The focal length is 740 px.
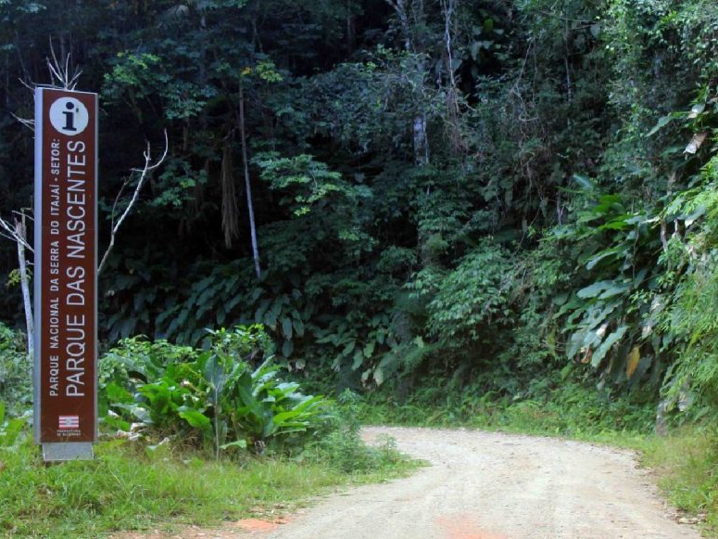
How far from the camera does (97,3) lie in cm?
1529

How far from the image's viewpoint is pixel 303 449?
813 cm

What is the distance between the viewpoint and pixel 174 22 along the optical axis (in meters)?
15.3

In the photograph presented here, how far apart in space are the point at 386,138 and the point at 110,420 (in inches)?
392

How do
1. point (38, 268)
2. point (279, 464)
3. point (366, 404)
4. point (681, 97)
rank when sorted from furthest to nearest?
point (366, 404)
point (681, 97)
point (279, 464)
point (38, 268)

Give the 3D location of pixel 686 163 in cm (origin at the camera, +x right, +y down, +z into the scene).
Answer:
(481, -155, 1096)

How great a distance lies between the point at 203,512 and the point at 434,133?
11513mm

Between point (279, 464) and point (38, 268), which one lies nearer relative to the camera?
point (38, 268)

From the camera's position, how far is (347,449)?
26.0 feet

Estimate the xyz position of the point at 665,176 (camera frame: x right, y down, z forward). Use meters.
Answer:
(4.71, -1.42, 11.43)

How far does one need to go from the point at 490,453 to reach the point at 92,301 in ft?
17.6

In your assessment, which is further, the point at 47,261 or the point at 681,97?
the point at 681,97

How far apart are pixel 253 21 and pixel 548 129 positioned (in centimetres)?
636

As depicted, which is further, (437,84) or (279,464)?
(437,84)

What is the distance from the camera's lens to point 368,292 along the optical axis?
15734 mm

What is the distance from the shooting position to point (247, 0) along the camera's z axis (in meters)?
14.8

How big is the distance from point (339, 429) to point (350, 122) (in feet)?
27.3

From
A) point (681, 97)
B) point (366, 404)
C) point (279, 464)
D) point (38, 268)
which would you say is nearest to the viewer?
point (38, 268)

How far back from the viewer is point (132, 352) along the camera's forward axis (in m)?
9.16

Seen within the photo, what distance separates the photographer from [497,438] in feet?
35.5

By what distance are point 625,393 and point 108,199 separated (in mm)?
11506

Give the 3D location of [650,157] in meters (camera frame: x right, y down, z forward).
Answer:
(4.57, -1.75, 11.65)

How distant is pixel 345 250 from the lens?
15726 millimetres
